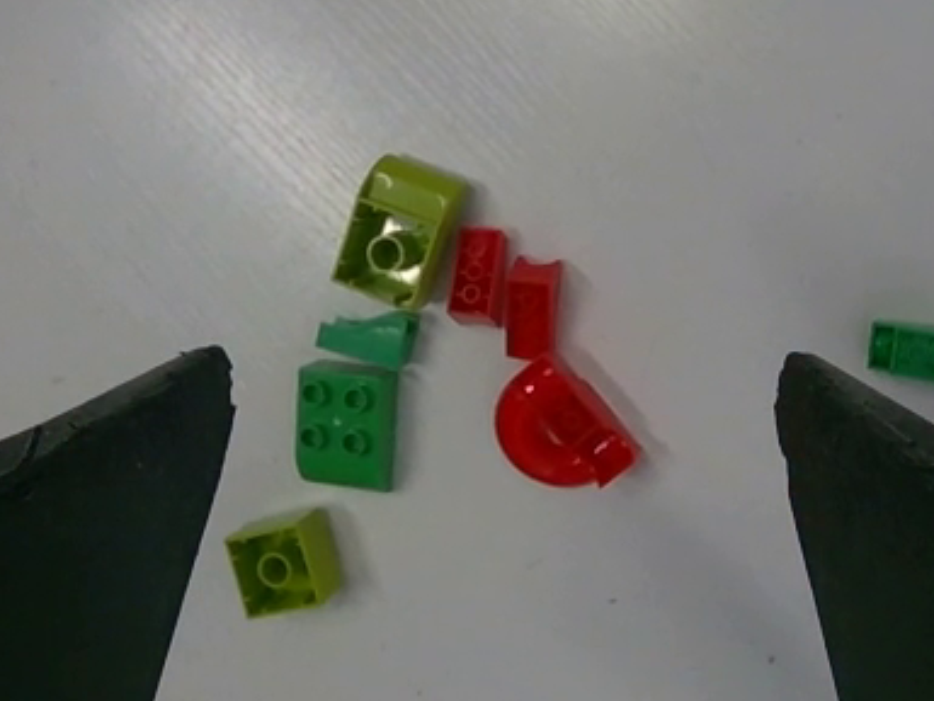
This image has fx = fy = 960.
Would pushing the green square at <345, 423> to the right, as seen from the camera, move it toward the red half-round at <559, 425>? Yes.
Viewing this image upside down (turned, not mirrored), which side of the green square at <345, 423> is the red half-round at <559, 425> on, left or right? Left.
